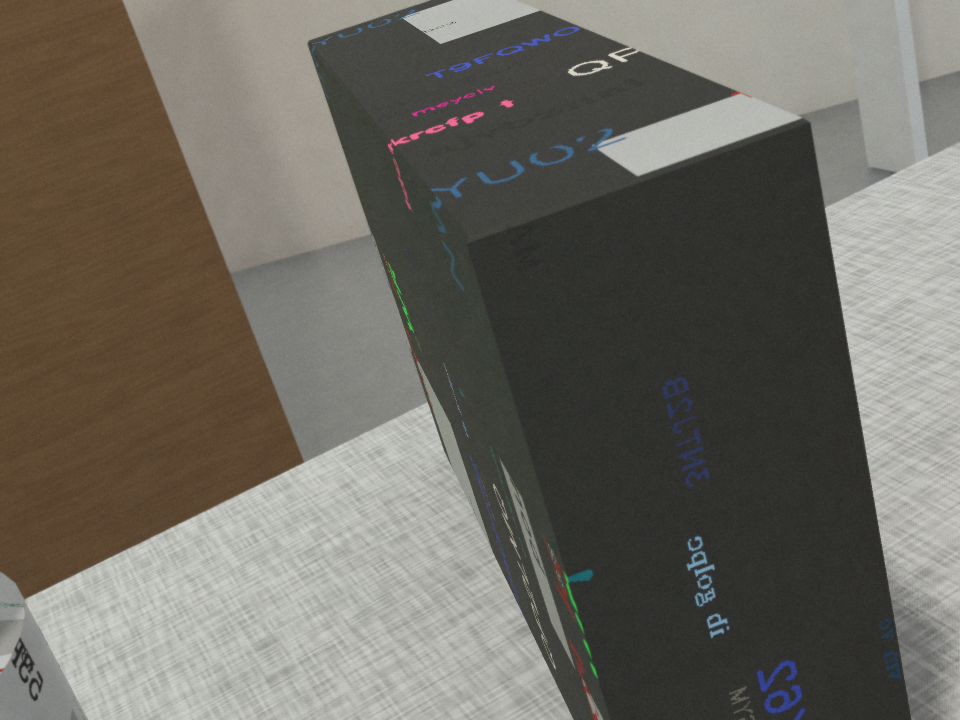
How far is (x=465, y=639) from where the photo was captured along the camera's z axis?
13.87 inches

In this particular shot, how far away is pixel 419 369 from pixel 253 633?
0.100m

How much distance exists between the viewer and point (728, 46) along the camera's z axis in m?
3.115

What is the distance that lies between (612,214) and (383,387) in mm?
2258

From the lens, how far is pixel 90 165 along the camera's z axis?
173.2cm

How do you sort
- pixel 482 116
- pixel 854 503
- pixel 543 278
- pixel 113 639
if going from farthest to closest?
pixel 113 639, pixel 482 116, pixel 854 503, pixel 543 278

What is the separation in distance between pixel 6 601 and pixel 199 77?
3.056 metres

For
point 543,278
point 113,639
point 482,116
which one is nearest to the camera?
point 543,278

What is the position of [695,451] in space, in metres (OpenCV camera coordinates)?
(0.036, 0.015, 0.212)

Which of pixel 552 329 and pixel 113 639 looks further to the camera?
pixel 113 639

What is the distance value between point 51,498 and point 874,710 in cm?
174.5

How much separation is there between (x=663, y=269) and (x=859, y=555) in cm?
7.0

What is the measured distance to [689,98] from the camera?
221mm

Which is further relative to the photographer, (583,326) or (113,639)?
(113,639)

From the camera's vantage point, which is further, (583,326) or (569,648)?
(569,648)

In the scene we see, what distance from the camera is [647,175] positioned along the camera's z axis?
0.631 ft

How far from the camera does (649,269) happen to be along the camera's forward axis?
19.8 cm

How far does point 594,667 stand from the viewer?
22.4 cm

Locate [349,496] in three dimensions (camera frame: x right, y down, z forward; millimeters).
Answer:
(-46, 48, 442)

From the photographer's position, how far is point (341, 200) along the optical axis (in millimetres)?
3253

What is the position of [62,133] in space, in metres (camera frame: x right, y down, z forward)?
(-0.564, -0.306, 1.705)

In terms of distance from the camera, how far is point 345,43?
36.4cm

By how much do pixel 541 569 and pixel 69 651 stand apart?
212 millimetres
